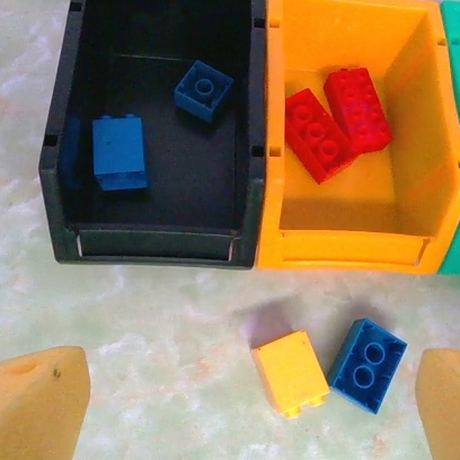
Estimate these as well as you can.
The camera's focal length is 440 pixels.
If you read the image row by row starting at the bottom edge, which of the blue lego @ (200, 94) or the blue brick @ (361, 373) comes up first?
the blue brick
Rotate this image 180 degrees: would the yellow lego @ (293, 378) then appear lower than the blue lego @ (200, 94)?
no
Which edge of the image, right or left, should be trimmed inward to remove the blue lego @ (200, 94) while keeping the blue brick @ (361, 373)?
left
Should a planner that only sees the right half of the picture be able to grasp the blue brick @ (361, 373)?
yes
